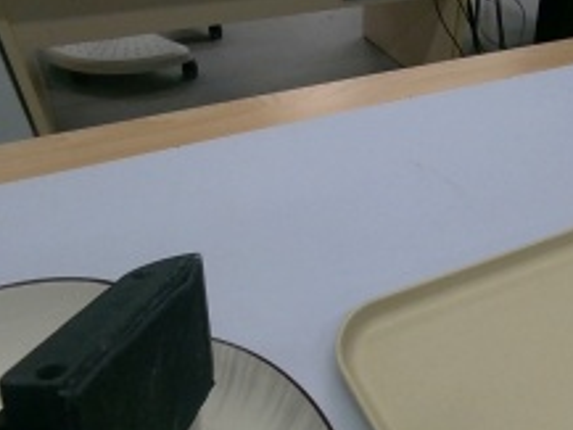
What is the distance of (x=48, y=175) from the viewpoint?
0.422 metres

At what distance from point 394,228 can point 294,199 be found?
0.234 feet

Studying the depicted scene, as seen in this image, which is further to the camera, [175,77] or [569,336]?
[175,77]

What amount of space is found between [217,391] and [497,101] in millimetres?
366

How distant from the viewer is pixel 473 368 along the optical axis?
0.264 meters

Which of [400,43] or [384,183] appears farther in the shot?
[400,43]

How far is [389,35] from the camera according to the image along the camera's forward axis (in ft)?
6.548

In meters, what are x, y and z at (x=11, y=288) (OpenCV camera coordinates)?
(-0.099, 0.028, 0.230)

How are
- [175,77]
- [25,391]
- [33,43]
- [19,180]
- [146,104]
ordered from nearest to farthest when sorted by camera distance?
1. [25,391]
2. [19,180]
3. [33,43]
4. [146,104]
5. [175,77]

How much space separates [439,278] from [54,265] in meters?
0.217

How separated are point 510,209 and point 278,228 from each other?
15.3cm

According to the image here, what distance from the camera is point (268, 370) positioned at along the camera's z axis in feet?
0.797

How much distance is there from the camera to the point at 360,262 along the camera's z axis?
33.4cm

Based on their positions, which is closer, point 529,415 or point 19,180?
point 529,415

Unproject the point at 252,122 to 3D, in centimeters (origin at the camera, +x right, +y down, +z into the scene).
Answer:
(-2.6, -7.8, 50.5)

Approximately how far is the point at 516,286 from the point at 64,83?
6.040 ft

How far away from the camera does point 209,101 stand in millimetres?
1775

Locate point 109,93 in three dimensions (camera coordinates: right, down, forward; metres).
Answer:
(-0.512, -0.358, 1.845)

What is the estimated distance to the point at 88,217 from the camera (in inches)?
15.08

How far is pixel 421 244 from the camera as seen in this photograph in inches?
13.51

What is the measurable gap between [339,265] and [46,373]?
27.1 cm

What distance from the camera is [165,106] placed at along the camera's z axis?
1759mm

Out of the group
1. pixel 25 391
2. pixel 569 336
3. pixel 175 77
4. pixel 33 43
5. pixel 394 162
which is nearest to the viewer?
pixel 25 391
